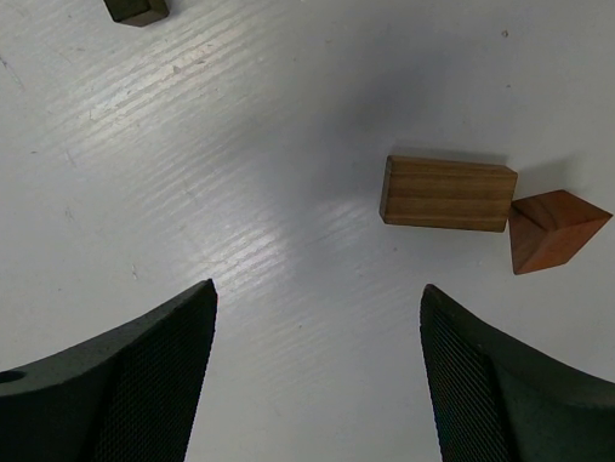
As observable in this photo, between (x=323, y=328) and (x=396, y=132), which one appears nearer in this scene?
(x=396, y=132)

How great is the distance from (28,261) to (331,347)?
0.156m

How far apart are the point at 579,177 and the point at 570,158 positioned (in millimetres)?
12

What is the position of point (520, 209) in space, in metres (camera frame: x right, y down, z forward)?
(0.102, -0.010, 0.220)

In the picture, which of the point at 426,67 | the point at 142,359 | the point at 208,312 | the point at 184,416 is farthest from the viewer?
the point at 426,67

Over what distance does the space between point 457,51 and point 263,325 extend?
0.534ft

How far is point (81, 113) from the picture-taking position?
21.0 centimetres

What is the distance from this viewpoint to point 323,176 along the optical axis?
22.3 cm

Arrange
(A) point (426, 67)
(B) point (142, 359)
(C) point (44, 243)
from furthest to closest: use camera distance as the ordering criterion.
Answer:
(C) point (44, 243) → (A) point (426, 67) → (B) point (142, 359)

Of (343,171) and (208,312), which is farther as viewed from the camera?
(343,171)

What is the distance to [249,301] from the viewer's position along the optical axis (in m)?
0.245

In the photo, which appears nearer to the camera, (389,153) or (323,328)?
(389,153)

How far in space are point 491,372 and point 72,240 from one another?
0.208 metres

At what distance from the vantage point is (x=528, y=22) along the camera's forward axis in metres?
0.202

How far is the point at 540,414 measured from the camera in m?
0.060

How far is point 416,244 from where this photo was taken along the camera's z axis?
0.237 m

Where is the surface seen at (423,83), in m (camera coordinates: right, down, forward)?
(0.052, -0.066, 0.210)

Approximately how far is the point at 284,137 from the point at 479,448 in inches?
6.31

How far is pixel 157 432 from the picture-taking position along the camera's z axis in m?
0.106

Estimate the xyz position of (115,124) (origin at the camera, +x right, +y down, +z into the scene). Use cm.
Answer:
(-8.4, -4.7, 21.2)

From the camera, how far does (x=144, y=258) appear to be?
23.5 centimetres

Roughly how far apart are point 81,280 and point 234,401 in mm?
104

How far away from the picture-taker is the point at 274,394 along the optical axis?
26.6 cm
